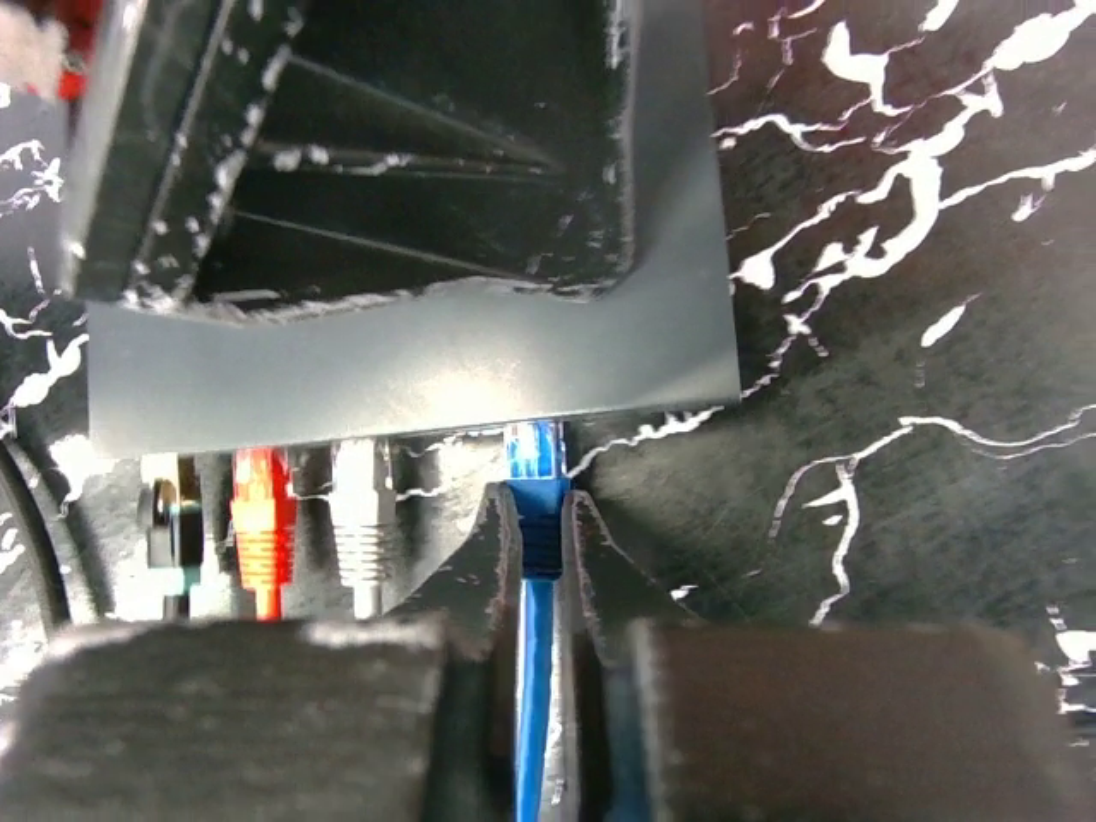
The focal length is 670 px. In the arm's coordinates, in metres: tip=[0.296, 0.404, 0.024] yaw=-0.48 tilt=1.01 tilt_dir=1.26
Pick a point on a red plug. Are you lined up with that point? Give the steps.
Red plug: at (264, 506)
Spot straight below the gripper: (546, 505)
Gap right in the image ≈ -0.069 m
Gap up in the image ≈ 0.000 m
Image right, in the arm's axes = (cos(yaw), sin(yaw)) = (cos(-0.48), sin(-0.48)) = (0.887, -0.462)
Image up, in the arm's axes = (-sin(yaw), cos(yaw)) = (0.462, 0.887)
Move = gap right · image right + gap up · image up = -0.069 · (0.887, -0.462) + 0.000 · (0.462, 0.887) = (-0.061, 0.032) m
Goal = tip + move = (0.296, 0.404) + (-0.061, 0.032) = (0.235, 0.436) m
Distance to move = √((-0.061)² + 0.032²) = 0.069 m
Lined up (within 0.02 m)? 0.069 ≥ 0.02, so no
